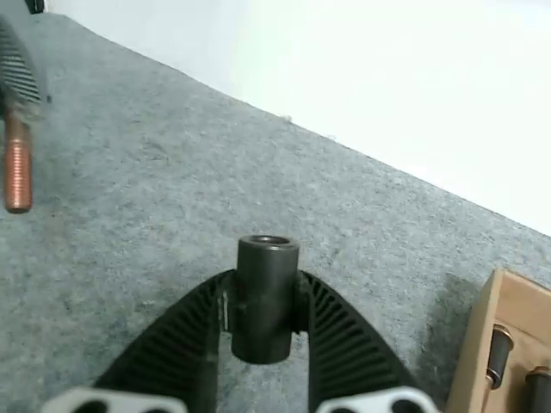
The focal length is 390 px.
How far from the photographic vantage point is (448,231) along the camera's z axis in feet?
1.209

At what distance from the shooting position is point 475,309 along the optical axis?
0.271 m

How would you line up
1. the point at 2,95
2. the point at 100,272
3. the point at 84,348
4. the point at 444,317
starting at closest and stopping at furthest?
1. the point at 2,95
2. the point at 84,348
3. the point at 100,272
4. the point at 444,317

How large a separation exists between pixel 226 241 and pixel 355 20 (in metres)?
0.270

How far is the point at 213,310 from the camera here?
0.107 meters

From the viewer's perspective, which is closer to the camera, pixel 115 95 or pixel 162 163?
pixel 162 163

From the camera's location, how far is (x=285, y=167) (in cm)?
39.8

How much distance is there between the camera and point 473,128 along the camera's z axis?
39.5cm

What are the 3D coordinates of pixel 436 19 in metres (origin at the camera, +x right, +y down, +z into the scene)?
(0.142, -0.177, 0.367)

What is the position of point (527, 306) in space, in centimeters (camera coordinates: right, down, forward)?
(16.9, 7.0, 27.2)

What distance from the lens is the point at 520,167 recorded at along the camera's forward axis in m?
0.391

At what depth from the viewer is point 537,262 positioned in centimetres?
36.1

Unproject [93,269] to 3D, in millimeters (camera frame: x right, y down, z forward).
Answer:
(-120, 39, 244)

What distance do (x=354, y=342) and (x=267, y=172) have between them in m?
0.297

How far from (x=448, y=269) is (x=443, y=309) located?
1.94 inches

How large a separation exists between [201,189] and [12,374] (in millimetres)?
187

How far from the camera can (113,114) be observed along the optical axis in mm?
404

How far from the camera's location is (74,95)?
1.371 feet

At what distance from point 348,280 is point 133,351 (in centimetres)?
21.7

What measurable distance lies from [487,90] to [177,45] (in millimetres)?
379

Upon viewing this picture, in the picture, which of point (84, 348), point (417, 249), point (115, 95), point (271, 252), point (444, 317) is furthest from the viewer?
point (115, 95)

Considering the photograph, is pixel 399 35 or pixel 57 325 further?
pixel 399 35

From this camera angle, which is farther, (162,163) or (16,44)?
(162,163)
